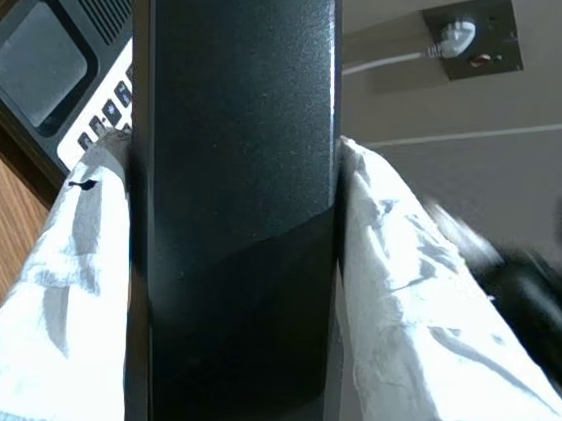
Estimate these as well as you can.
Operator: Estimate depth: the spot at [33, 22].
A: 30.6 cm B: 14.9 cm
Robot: A
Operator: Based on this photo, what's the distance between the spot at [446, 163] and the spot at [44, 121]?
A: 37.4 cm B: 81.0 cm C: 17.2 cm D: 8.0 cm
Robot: B
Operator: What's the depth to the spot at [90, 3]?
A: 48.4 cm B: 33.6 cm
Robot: B
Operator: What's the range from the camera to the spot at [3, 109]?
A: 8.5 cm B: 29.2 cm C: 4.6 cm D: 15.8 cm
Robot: B
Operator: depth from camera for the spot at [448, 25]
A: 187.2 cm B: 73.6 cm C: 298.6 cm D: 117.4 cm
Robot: B
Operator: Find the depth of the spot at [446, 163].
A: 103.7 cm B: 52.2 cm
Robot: A
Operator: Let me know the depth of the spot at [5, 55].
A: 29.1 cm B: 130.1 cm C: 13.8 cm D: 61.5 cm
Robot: A
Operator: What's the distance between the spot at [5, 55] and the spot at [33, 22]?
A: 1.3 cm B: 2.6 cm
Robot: B
